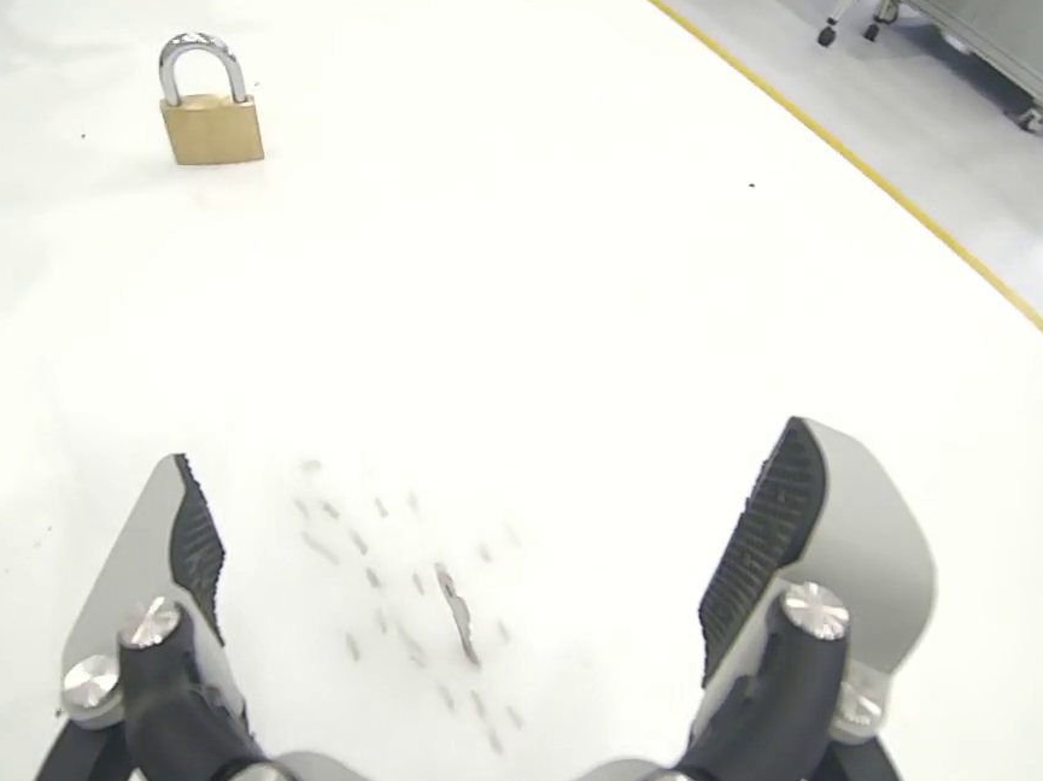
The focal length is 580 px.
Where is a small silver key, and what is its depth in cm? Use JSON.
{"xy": [460, 617], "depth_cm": 20.0}
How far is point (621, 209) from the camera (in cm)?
32.6
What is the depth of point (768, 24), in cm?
224.0
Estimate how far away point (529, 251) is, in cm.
29.8
